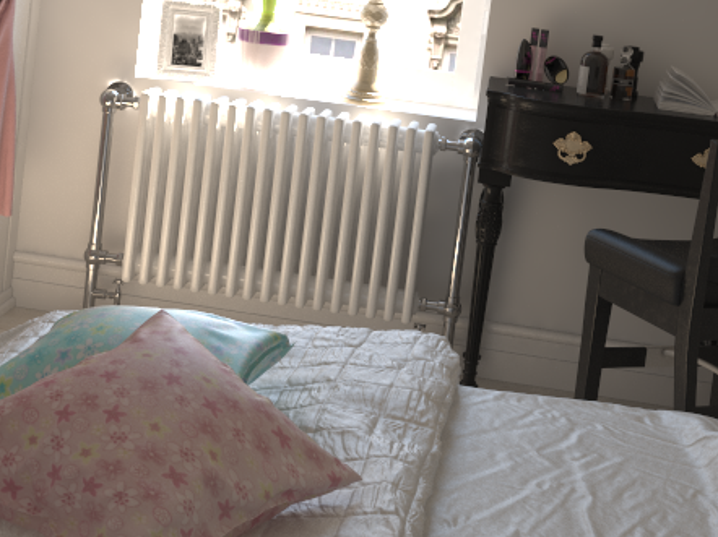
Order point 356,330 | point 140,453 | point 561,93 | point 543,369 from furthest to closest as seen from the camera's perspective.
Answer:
point 543,369, point 561,93, point 356,330, point 140,453

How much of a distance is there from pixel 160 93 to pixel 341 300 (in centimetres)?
75

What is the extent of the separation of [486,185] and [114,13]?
3.81 ft

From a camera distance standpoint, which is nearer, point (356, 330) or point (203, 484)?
point (203, 484)

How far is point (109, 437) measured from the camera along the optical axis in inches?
62.7

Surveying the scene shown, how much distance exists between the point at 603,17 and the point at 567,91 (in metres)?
0.25

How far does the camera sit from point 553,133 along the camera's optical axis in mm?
3417

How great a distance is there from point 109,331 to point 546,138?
1.74 metres

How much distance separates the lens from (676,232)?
386cm

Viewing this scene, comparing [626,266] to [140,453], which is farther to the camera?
[626,266]

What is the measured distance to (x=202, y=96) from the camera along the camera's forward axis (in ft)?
12.5

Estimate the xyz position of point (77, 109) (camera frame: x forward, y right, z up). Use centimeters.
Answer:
(398, -79, 44)

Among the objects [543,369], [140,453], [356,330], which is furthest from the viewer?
[543,369]

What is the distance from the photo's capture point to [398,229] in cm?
378

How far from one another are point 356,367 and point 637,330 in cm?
193

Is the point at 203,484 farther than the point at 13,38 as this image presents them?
No

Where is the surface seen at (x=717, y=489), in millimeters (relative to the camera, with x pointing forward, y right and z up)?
(2032, 488, -296)

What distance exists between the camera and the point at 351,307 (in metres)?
3.84

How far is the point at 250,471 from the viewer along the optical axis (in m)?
1.63

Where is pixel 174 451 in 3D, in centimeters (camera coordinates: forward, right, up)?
(159, -20, -19)

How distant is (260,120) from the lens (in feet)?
12.5

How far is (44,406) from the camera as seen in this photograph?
5.39ft

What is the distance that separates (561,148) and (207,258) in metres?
1.06
